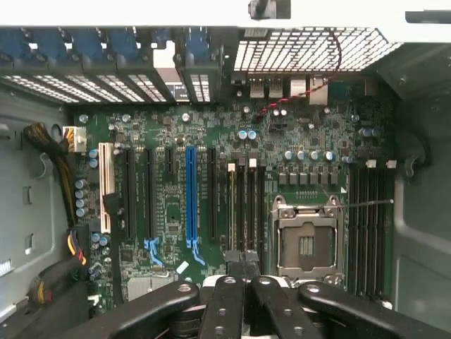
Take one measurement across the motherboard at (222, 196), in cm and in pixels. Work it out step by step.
True size ≈ 31.0 cm
Endpoints: (77, 210), (383, 182)
Apparent size = √((383 - 77)² + (210 - 182)²) = 307 px
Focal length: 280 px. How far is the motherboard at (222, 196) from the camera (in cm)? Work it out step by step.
Distance from the camera = focal length · true size / apparent size = 280 · 31.0 / 307 = 28.3 cm
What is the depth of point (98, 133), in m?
0.275
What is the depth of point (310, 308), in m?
0.096
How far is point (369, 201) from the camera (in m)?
0.285
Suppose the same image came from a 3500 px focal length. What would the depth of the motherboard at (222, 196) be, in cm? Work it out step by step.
Distance from the camera = focal length · true size / apparent size = 3500 · 31.0 / 307 = 353.4 cm
